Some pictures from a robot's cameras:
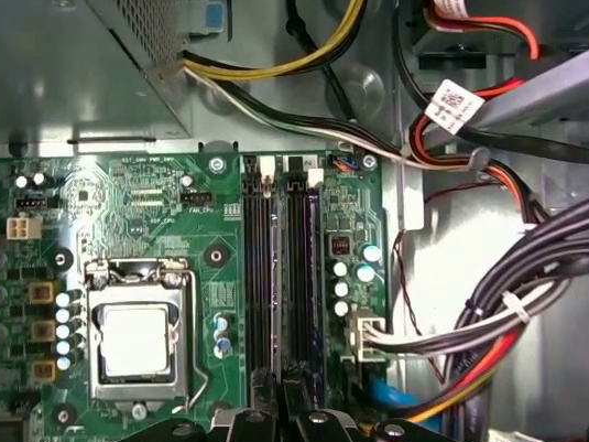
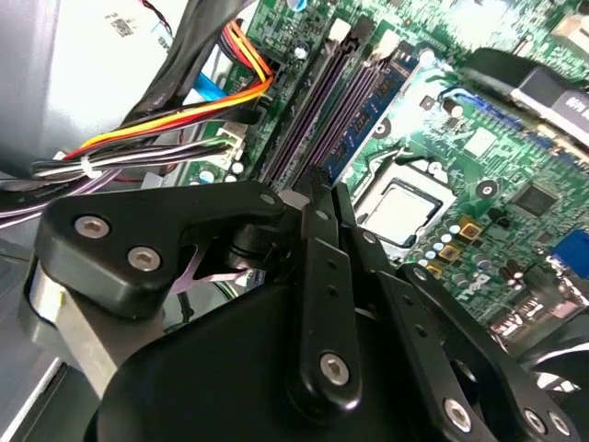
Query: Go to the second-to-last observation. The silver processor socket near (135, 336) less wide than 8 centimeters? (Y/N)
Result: Y
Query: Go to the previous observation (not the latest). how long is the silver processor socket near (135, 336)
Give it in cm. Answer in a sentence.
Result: I'd say 6.6 centimeters.
